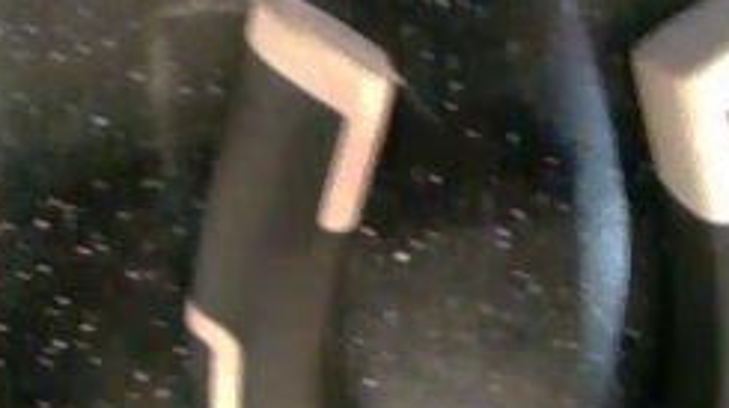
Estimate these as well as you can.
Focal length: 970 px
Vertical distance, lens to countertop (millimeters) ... 84
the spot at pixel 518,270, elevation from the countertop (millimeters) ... 0
